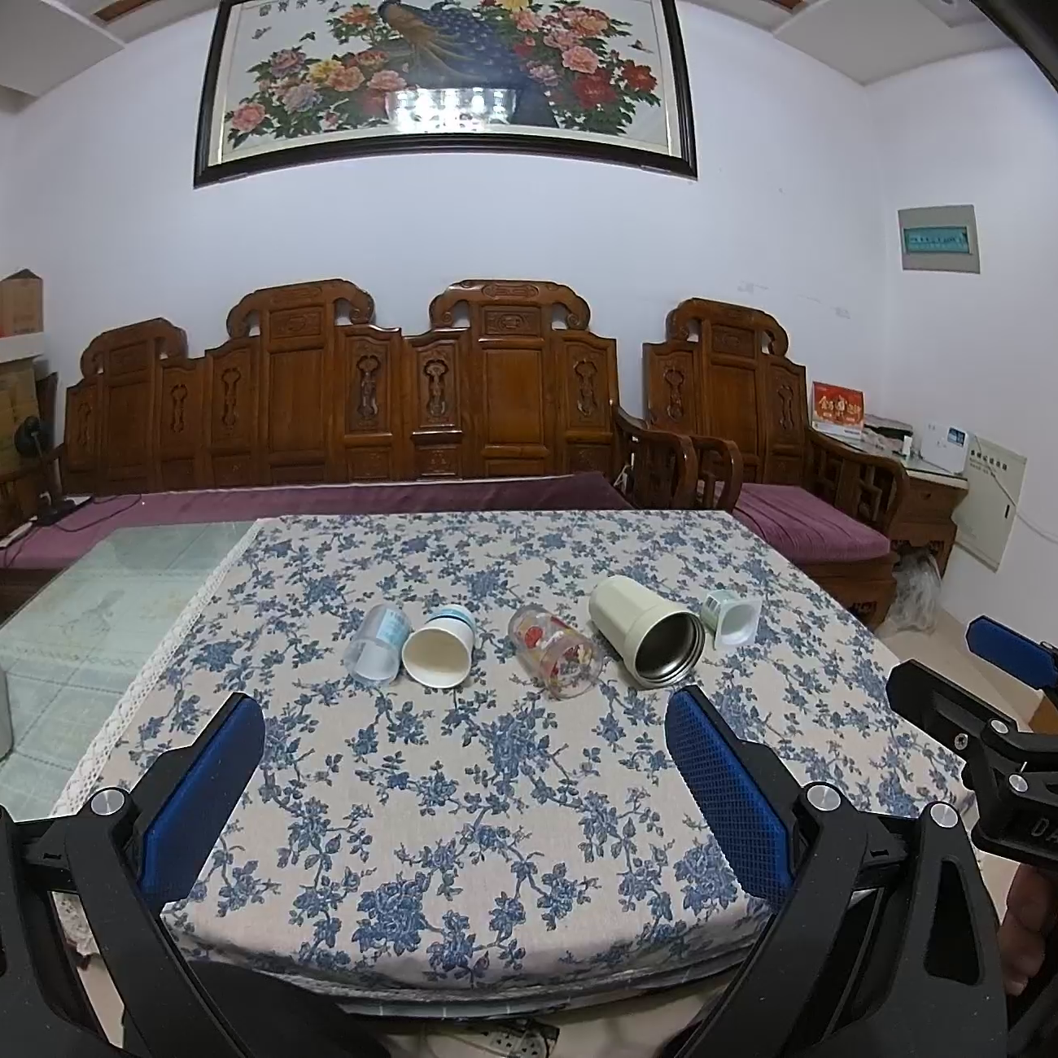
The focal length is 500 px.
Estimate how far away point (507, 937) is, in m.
0.258
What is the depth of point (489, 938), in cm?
25.8
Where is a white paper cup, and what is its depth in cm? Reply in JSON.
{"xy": [437, 652], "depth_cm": 49.7}
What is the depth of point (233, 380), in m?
1.511
